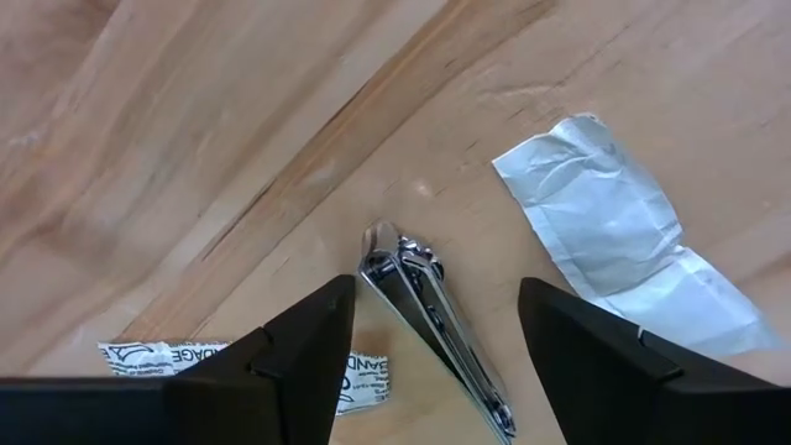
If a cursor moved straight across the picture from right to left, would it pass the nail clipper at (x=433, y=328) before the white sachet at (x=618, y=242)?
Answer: No
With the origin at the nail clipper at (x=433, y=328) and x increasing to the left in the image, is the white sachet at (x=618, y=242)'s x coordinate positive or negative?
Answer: Negative
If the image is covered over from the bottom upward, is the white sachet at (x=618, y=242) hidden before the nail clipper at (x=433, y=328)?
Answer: No
